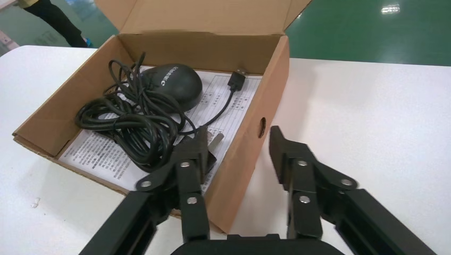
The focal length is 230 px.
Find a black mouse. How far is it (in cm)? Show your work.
Pixel: (173, 78)
Opposite edges: (155, 67), (200, 98)
Size in the image = sqrt((200 - 155)^2 + (98 - 67)^2) = 55 px
Real size ≈ 6.0 cm
Depth = focal length * real size / size in the image = 230 * 6.0 / 55 = 25.1 cm
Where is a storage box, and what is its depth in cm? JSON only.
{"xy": [210, 34], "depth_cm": 24.2}
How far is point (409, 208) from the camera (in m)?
0.150
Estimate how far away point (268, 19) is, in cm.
22.3
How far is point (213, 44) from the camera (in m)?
0.249
